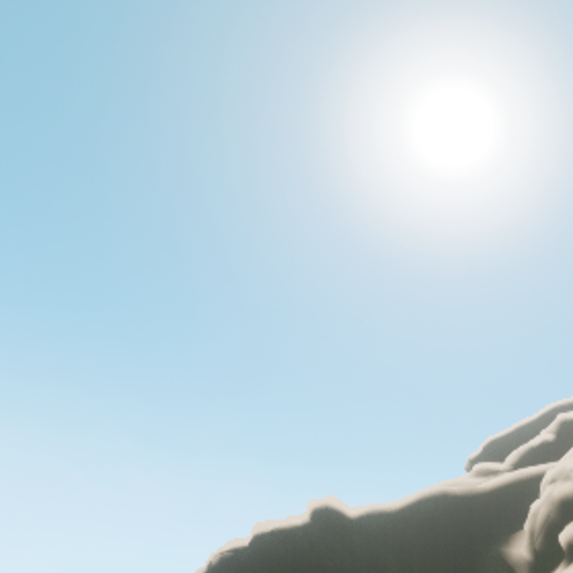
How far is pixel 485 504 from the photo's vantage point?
31.5 m

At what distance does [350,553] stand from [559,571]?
15.8 m

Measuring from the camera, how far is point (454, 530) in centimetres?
3114

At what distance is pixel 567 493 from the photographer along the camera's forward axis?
2559cm

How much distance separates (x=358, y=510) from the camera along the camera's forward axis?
35.4 meters

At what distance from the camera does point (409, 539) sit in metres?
33.1

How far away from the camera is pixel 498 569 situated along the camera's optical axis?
28.1 m

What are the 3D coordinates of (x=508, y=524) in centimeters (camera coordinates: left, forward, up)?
(-1097, 3028, -1192)

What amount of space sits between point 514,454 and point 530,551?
39.4 ft

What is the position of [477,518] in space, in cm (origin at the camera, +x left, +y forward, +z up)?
(-963, 3099, -1184)

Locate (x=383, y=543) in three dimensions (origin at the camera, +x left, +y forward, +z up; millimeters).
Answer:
(-5373, 34181, -14339)

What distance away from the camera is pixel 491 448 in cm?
5169

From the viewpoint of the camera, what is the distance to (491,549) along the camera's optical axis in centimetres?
2751

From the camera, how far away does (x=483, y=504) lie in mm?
31534
